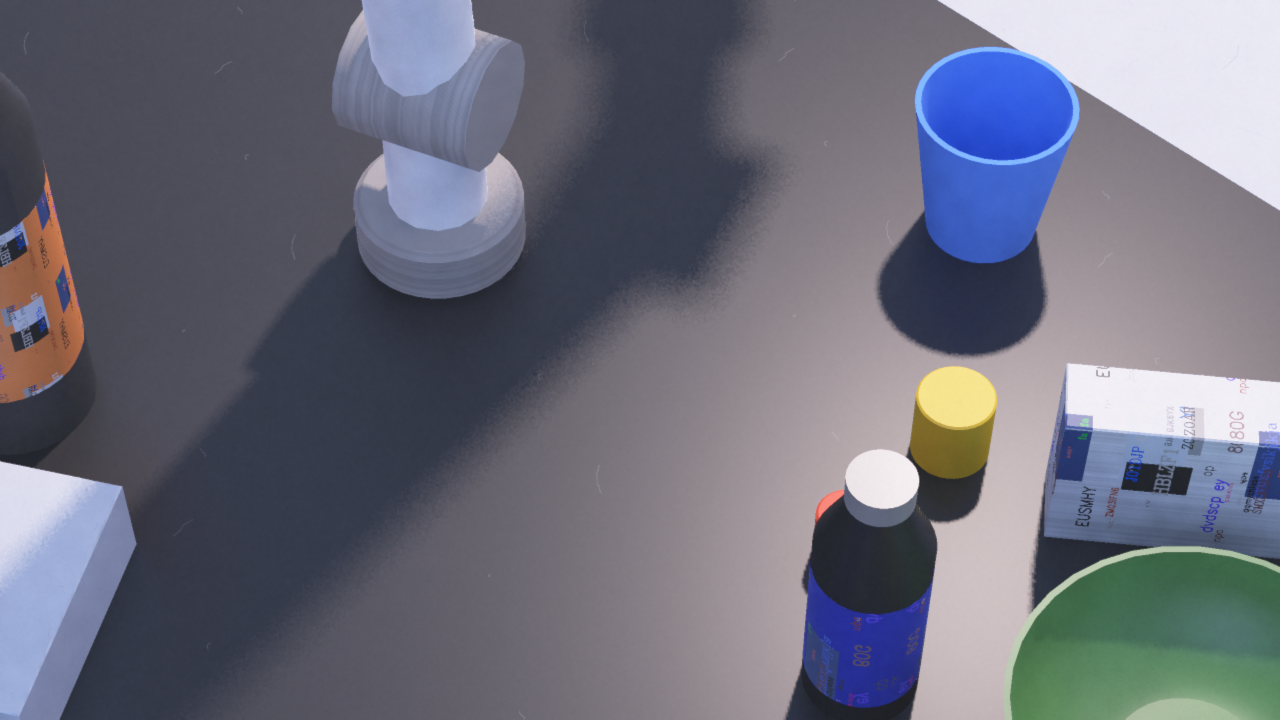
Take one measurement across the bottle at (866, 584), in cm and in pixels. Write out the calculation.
True size ≈ 5.2 cm
Endpoints: (809, 579), (931, 591)
Size in pixels = sqrt((931 - 809)^2 + (591 - 579)^2) = 123 px
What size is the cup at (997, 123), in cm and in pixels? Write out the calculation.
True size ≈ 10.6 cm
Endpoints: (991, 47), (1010, 257)
Size in pixels = sqrt((1010 - 991)^2 + (257 - 47)^2) = 211 px
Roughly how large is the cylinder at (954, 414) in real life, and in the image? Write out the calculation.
True size ≈ 5.3 cm
Endpoints: (945, 477), (961, 367)
Size in pixels = sqrt((961 - 945)^2 + (477 - 367)^2) = 111 px
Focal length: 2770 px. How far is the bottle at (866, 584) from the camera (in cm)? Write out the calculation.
Distance from the camera = focal length * true size / size in pixels = 2770 * 5.2 / 123 = 117.1 cm
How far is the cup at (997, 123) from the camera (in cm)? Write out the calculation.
Distance from the camera = focal length * true size / size in pixels = 2770 * 10.6 / 211 = 139.2 cm
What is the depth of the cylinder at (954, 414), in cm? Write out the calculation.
Distance from the camera = focal length * true size / size in pixels = 2770 * 5.3 / 111 = 132.3 cm
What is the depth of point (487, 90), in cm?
130.1
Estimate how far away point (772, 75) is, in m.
1.49
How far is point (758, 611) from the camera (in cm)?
127.2
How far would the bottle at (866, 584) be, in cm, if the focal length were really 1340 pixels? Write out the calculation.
Distance from the camera = focal length * true size / size in pixels = 1340 * 5.2 / 123 = 56.7 cm
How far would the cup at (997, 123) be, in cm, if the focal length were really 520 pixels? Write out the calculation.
Distance from the camera = focal length * true size / size in pixels = 520 * 10.6 / 211 = 26.1 cm
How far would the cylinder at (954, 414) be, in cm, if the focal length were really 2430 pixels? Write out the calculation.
Distance from the camera = focal length * true size / size in pixels = 2430 * 5.3 / 111 = 116.0 cm
